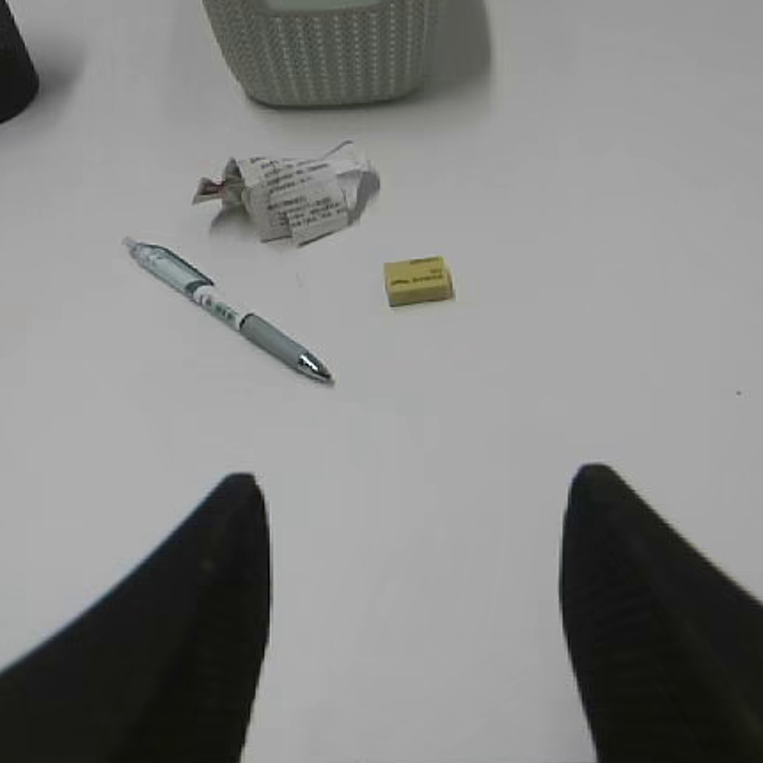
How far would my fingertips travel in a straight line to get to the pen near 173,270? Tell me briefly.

approx 361 millimetres

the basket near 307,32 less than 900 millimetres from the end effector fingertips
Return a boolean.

True

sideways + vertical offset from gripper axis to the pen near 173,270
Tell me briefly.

Move 121 millimetres to the left and 74 millimetres down.

